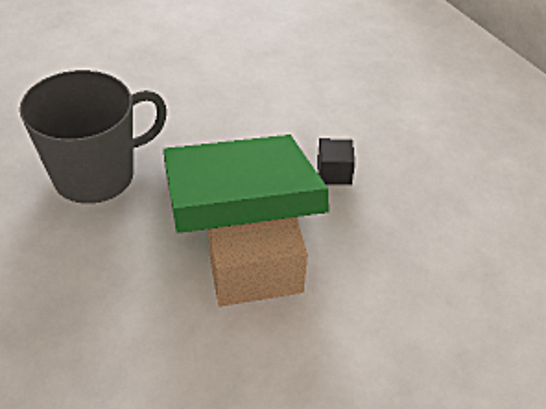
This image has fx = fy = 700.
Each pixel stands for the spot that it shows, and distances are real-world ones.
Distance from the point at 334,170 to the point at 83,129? Approximately 262mm
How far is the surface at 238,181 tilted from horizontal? Approximately 25 deg
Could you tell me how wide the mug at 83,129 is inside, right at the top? Approximately 95mm
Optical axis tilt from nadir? Approximately 41 deg
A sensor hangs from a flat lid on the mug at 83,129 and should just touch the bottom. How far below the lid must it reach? Approximately 86mm
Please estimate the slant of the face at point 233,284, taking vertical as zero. Approximately 0 deg
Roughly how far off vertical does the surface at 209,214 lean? Approximately 26 deg
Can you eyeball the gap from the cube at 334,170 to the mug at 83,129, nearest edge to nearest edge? Approximately 159mm
